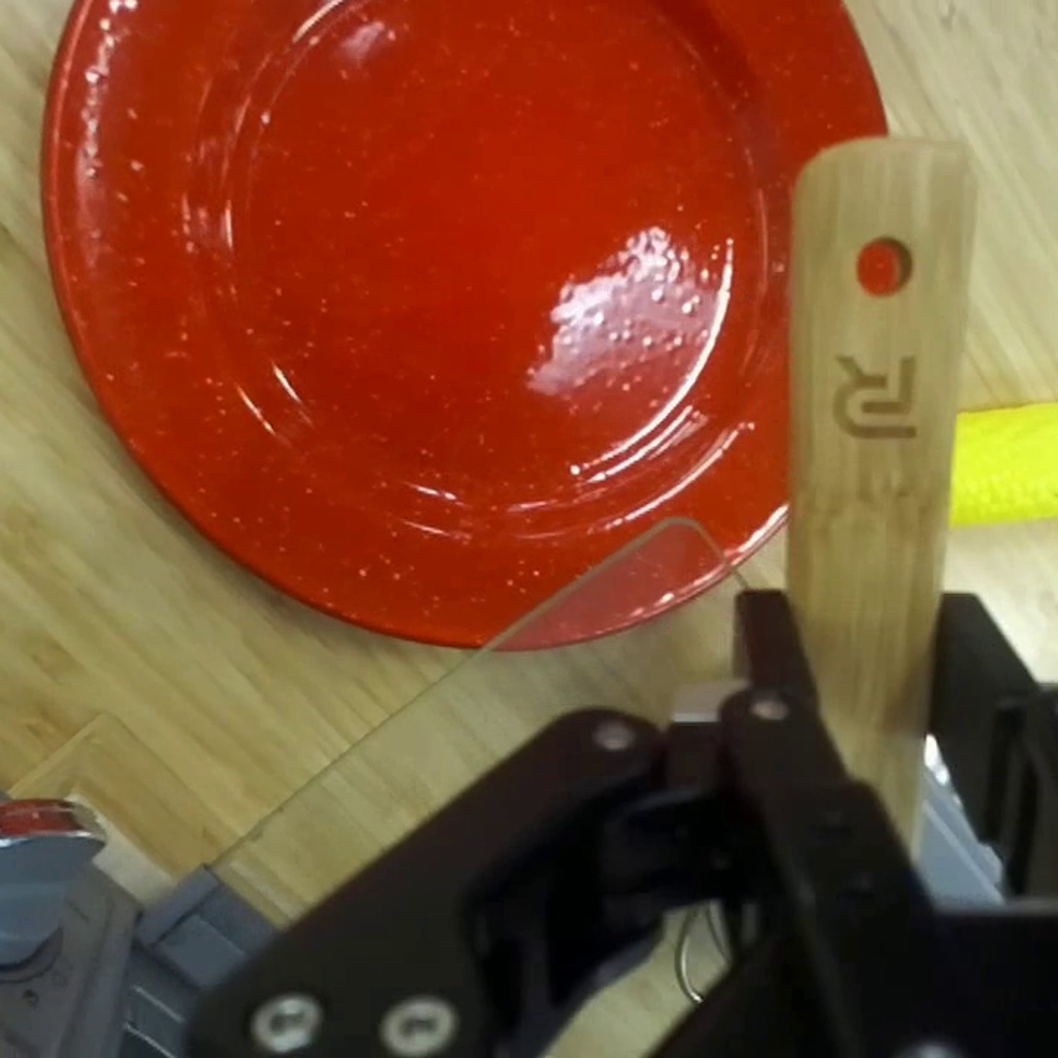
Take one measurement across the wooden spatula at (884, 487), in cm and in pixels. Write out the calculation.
True span ~ 2.2 cm
Endpoints: (791, 481), (948, 492)
Span in the image = sqrt((948 - 791)**2 + (492 - 481)**2) = 157 px
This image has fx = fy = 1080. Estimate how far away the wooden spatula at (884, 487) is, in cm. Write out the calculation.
Depth = focal length * true span / span in the image = 1080 * 2.2 / 157 = 15.1 cm
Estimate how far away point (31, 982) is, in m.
0.218
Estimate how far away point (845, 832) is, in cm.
9.6
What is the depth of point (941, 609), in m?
0.161
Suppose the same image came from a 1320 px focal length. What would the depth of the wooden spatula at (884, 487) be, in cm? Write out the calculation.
Depth = focal length * true span / span in the image = 1320 * 2.2 / 157 = 18.5 cm
